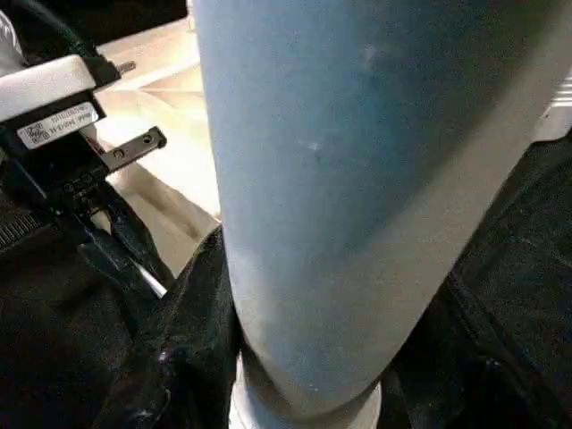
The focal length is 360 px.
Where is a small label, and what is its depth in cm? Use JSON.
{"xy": [55, 124], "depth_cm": 17.0}
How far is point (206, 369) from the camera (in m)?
0.061
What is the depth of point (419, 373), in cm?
7.6
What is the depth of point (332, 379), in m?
0.076
